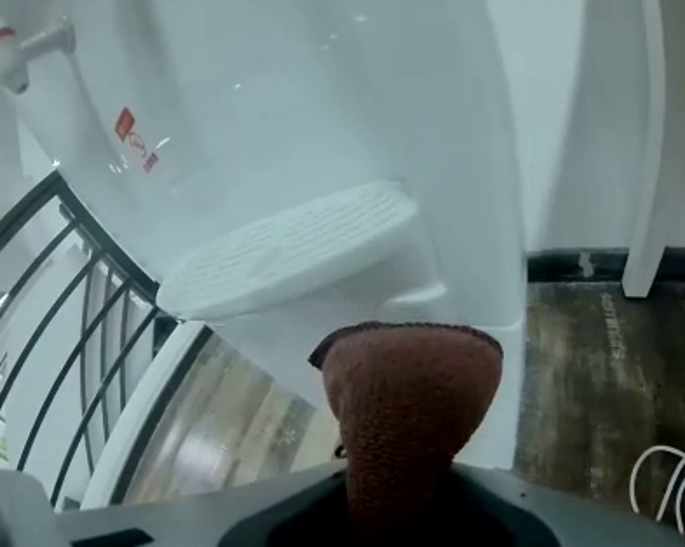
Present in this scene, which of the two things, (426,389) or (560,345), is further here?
(560,345)

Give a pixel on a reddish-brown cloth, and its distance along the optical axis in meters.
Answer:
(405, 406), 0.073 meters

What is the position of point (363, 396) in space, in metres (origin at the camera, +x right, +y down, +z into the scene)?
(0.006, 0.039, 0.078)

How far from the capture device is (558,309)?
17.02 inches

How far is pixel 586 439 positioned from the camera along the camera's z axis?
24.4 centimetres

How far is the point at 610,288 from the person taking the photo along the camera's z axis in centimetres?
39.0

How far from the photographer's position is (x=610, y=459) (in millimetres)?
200

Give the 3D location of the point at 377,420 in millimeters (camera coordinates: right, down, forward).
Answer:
(10, 46, 73)

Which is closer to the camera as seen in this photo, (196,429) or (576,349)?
(576,349)

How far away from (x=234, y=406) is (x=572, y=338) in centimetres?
80.7

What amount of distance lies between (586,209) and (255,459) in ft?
2.804

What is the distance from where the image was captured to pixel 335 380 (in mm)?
89

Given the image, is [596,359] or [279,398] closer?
[596,359]

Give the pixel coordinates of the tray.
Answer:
(293, 256)

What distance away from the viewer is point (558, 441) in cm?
27.0

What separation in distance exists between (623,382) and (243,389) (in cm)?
85.3

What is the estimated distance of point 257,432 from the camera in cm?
52.8

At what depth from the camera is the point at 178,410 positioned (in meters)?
0.719

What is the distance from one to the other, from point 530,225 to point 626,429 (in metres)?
0.425
